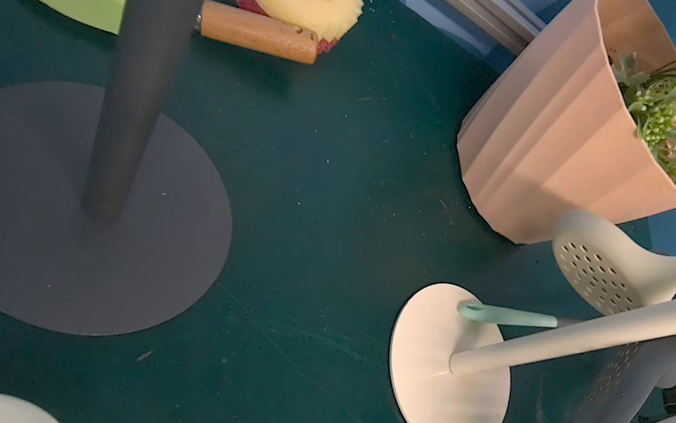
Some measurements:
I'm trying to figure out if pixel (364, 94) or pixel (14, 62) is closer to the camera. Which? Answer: pixel (14, 62)
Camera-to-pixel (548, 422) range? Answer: approximately 0.414 m
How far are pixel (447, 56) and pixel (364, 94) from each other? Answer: approximately 0.140 m
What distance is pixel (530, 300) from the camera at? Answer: approximately 0.459 m
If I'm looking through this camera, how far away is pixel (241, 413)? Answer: approximately 0.293 m
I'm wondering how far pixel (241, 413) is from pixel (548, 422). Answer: approximately 0.303 m
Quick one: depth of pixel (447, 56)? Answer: approximately 0.515 m
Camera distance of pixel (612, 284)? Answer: approximately 0.281 m
